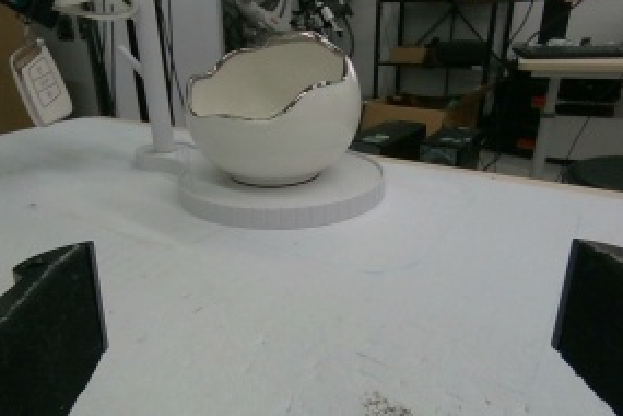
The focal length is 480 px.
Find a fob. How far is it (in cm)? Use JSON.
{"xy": [40, 82], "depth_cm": 39.1}
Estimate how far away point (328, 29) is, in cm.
274.4
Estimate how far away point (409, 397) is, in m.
0.18
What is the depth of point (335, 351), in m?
0.21
